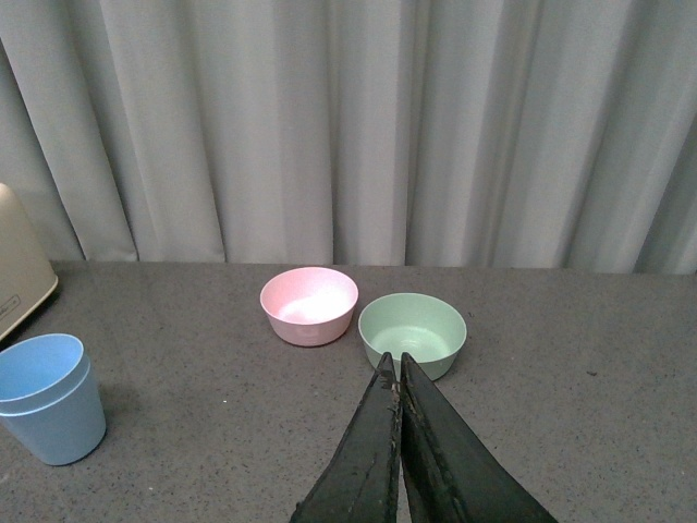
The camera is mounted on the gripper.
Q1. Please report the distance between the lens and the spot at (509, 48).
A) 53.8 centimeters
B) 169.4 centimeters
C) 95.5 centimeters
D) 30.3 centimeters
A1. A

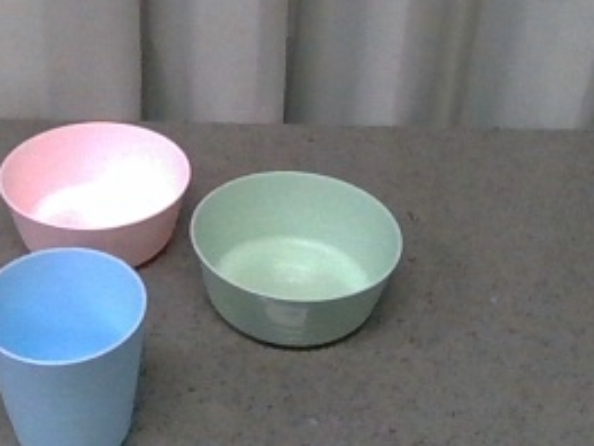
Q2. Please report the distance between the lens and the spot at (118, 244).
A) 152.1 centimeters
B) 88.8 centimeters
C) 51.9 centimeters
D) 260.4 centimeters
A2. C

